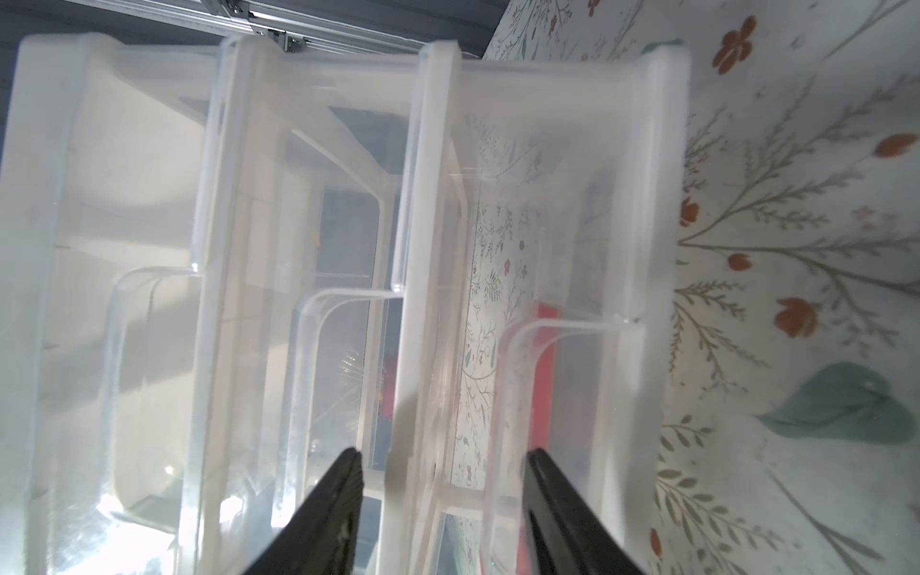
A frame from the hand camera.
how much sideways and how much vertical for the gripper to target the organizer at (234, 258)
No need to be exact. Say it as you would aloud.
seven centimetres left, then five centimetres up
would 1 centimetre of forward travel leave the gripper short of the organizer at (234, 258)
yes
